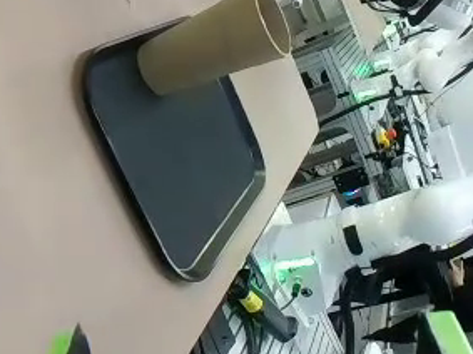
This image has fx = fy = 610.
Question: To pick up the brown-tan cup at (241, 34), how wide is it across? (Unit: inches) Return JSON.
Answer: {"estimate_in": 2.8}

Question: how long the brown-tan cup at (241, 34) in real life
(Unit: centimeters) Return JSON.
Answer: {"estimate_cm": 16.6}

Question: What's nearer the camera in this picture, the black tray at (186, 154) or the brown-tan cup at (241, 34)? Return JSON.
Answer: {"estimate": "brown-tan cup"}

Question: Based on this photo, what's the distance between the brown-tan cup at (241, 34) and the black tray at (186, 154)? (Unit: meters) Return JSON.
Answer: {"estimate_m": 0.168}

